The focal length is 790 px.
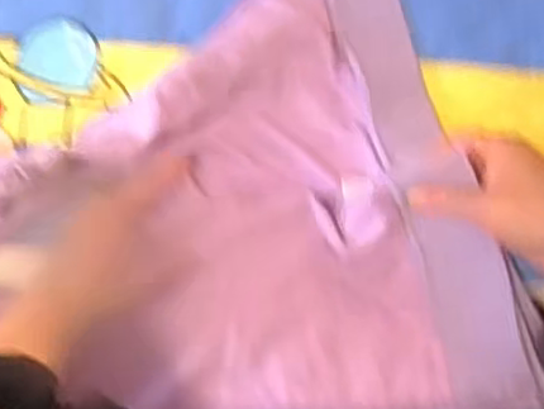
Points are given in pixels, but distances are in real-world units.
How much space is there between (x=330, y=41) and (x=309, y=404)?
0.251 meters

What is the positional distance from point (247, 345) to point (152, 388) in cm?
6.8

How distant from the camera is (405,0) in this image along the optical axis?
590mm

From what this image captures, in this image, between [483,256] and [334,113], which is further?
[334,113]

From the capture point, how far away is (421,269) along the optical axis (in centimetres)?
53.2

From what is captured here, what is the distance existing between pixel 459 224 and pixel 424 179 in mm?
40

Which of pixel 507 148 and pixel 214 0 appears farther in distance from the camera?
pixel 214 0

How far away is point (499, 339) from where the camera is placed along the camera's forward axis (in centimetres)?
50.4

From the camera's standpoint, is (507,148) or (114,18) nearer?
(507,148)

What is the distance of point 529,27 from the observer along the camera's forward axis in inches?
23.24

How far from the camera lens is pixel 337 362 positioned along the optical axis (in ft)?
1.760

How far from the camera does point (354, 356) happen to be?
1.775 feet

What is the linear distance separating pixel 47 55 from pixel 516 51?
0.349 meters

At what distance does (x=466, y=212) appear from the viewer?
0.494 metres

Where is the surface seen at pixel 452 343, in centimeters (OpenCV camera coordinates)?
(11.4, 8.8, 52.6)

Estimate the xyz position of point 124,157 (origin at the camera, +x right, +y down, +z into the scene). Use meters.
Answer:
(-0.099, -0.031, 0.524)

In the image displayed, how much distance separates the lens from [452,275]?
0.523 metres

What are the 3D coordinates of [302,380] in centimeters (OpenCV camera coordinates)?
(1.9, 11.4, 53.2)

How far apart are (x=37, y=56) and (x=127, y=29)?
0.071 meters

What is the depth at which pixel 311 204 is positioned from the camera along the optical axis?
54.0 centimetres

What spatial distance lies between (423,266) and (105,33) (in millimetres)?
284
